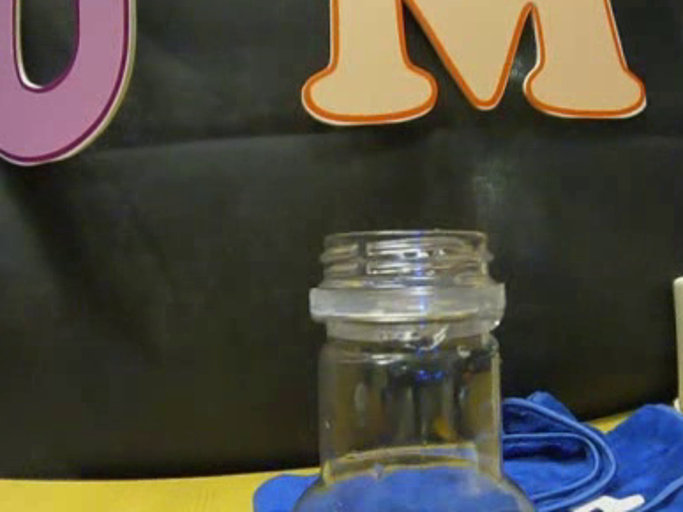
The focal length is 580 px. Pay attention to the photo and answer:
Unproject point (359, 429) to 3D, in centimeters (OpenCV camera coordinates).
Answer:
(0.3, 3.8, 10.3)

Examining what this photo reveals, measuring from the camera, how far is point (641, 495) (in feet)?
0.980

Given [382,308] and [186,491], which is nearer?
[382,308]

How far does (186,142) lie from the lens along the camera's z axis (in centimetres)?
45.1

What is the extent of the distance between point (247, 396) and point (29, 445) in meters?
0.232

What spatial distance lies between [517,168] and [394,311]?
0.414 metres

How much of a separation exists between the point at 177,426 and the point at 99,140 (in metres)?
0.285

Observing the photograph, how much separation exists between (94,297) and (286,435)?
213 millimetres

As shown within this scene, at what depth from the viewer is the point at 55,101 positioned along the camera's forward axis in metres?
0.432

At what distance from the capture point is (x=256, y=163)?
1.489ft

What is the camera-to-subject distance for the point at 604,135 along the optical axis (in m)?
0.484

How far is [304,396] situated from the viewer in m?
0.463

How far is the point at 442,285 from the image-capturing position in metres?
0.103

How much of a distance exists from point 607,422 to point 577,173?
272 millimetres

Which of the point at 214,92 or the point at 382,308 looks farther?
the point at 214,92

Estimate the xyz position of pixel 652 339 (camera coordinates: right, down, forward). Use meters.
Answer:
(0.301, 0.091, 0.485)

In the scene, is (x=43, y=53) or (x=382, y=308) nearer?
(x=382, y=308)

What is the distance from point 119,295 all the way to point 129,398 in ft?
0.330

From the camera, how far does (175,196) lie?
1.483 ft

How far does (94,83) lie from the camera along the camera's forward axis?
16.77 inches

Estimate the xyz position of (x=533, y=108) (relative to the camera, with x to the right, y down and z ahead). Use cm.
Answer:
(17.0, -15.4, 47.5)
